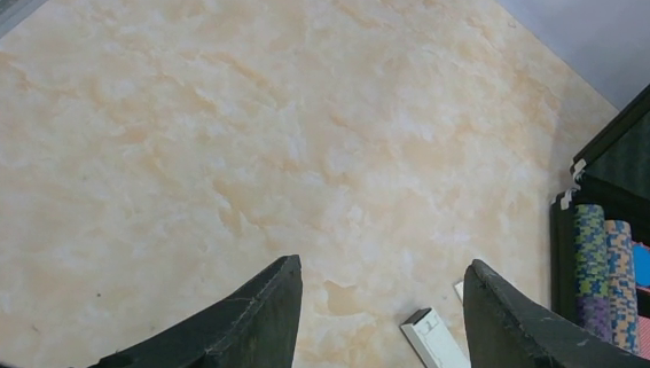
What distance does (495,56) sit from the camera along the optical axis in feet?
1.993

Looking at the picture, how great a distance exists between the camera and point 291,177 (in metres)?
0.445

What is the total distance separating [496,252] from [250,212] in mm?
260

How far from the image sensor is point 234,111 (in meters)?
0.445

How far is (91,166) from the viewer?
38.6cm

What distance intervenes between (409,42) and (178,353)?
526 millimetres

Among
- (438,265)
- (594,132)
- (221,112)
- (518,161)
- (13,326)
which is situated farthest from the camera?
(594,132)

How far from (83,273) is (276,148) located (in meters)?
0.180

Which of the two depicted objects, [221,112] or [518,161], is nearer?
[221,112]

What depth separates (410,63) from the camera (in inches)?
21.54

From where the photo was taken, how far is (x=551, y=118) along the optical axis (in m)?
0.611

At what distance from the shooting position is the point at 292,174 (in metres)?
0.446

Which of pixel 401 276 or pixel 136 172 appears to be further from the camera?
pixel 401 276

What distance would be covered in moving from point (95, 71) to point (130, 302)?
0.183 meters

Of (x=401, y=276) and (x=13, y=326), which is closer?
(x=13, y=326)

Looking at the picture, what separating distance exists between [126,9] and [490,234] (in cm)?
39.9

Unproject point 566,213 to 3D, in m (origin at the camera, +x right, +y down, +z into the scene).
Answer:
(0.270, 0.033, 0.525)

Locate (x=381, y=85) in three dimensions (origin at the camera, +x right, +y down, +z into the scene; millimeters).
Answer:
(60, -103, 520)

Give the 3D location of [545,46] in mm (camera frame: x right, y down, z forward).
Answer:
(301, -189, 656)

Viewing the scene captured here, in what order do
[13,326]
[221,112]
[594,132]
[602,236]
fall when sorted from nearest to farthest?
[13,326] < [221,112] < [602,236] < [594,132]

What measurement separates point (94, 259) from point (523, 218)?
1.376ft

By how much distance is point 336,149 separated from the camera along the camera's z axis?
0.472 metres

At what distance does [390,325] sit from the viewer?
0.430m
